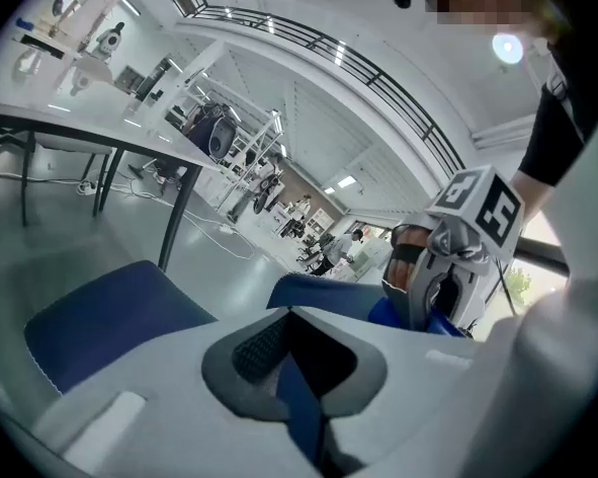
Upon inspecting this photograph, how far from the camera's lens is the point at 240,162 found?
212.8cm

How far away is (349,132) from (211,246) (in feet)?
9.80

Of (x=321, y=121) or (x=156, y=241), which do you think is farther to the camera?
(x=321, y=121)

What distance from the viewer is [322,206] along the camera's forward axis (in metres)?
6.06

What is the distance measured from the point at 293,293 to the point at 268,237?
3.90 m

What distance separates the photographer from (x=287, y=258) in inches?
154.43

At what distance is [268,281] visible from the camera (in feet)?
5.44

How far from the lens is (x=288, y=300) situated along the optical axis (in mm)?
347

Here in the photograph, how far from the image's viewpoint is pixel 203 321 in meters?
0.33

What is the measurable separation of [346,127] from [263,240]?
299.8cm

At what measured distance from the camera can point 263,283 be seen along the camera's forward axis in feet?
5.04

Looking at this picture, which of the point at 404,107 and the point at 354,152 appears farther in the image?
the point at 354,152

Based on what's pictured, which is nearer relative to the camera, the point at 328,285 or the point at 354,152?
the point at 328,285

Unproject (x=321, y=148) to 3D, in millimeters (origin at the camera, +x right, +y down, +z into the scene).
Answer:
(646, -2548, 3898)

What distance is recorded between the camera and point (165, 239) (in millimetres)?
505

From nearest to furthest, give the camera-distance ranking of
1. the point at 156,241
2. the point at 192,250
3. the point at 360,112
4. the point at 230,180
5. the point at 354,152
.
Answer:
the point at 156,241
the point at 192,250
the point at 360,112
the point at 230,180
the point at 354,152

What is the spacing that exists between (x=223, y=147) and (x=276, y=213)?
11.170 feet

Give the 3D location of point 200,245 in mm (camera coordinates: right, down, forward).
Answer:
(-847, 62, 1182)

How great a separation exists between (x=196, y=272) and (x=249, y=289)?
0.48 metres

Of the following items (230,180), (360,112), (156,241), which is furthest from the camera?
(230,180)

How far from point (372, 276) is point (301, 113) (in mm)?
3816

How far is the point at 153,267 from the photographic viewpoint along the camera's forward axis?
0.32 m

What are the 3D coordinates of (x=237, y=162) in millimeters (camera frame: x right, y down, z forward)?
(-900, -1122, 1993)
